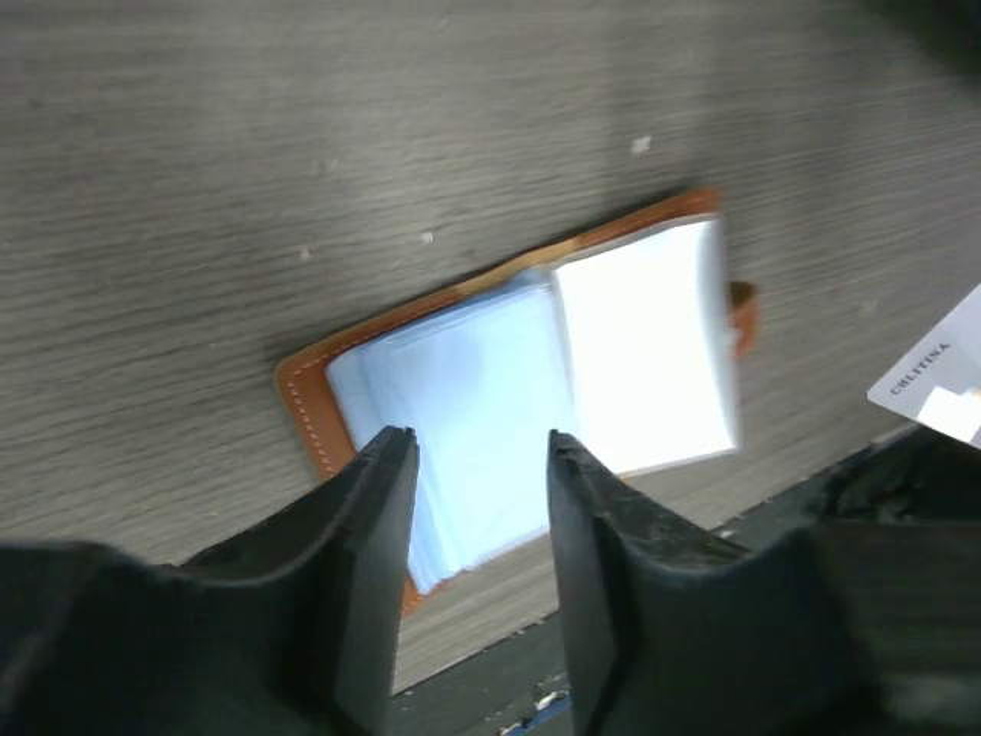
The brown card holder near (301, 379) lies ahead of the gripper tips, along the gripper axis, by 0.8 inches.
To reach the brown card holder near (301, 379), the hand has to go left.
